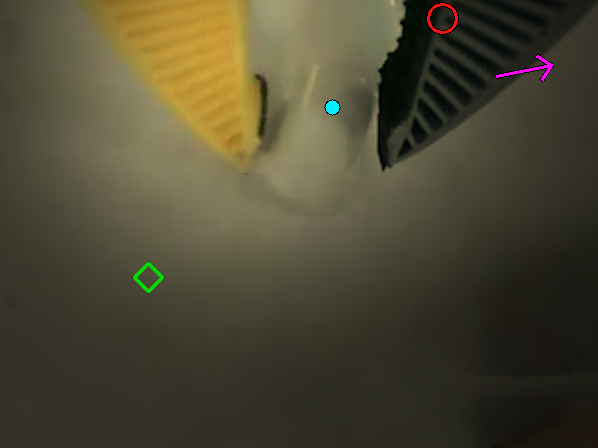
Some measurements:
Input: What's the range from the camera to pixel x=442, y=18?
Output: approximately 0.092m
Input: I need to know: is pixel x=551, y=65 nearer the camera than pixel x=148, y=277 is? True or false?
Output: false
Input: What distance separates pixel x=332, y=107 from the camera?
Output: approximately 0.128m
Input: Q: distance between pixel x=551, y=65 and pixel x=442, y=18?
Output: approximately 0.069m
